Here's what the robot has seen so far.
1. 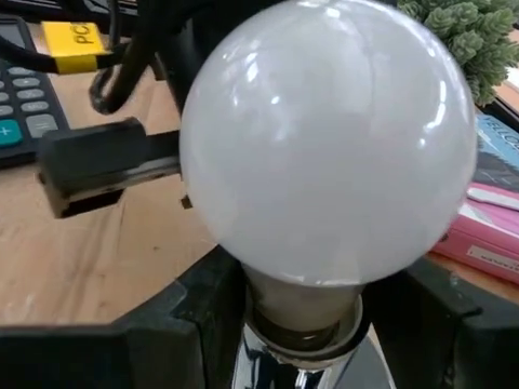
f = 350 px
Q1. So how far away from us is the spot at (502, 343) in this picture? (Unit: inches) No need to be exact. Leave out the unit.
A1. 2

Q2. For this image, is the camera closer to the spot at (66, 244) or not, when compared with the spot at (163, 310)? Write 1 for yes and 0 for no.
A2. 0

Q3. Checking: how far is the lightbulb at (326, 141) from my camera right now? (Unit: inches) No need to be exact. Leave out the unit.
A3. 2

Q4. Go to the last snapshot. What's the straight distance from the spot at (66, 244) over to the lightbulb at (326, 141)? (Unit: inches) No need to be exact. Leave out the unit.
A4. 7

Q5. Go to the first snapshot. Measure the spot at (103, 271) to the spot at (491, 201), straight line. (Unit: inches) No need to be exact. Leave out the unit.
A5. 10

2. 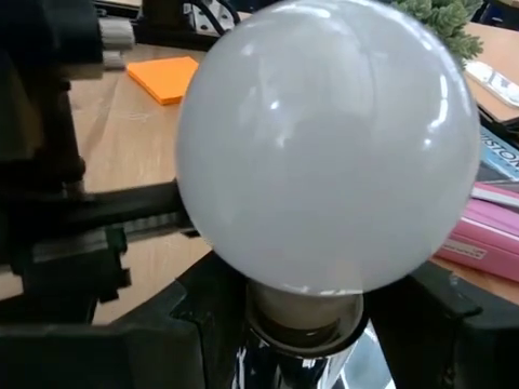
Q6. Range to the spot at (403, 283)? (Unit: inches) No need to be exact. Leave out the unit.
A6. 3

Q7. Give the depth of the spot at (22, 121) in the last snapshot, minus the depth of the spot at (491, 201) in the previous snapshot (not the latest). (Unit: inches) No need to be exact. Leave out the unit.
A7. -7

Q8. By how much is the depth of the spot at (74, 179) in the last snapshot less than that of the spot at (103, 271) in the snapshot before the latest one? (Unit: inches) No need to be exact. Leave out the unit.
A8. 3

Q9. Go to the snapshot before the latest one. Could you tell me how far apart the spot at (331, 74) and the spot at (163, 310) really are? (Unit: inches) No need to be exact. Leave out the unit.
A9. 2

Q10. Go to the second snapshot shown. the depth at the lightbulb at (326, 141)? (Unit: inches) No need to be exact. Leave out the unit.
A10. 2

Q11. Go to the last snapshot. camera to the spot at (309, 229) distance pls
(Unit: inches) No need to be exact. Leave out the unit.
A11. 2

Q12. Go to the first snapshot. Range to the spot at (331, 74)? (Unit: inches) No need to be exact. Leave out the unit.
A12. 2

